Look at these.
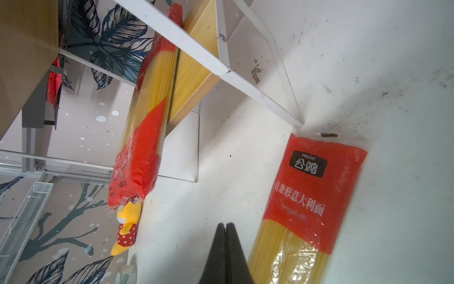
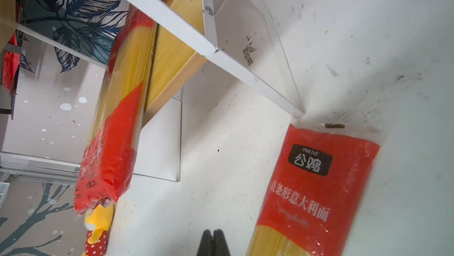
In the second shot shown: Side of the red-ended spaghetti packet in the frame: right.
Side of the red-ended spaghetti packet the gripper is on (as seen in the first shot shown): left
